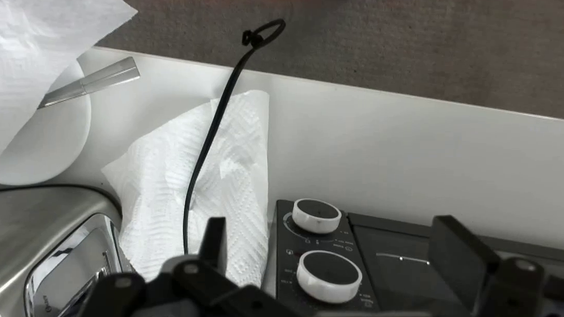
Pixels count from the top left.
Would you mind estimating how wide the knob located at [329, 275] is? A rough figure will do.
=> About 4 cm.
